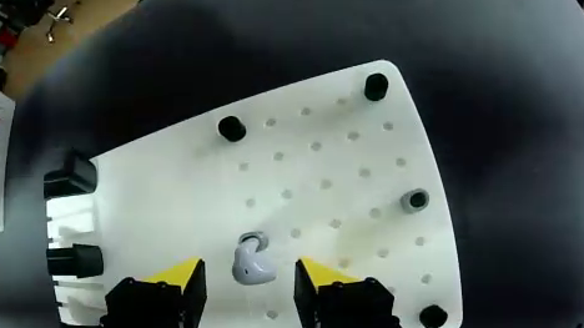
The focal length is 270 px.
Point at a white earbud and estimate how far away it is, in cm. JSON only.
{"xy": [251, 260], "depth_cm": 9.8}
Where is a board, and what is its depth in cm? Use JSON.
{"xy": [310, 164], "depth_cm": 13.1}
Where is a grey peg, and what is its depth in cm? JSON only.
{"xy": [414, 201], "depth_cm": 10.5}
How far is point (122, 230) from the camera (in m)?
0.16
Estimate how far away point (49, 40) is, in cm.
182.3
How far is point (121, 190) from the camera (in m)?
0.16
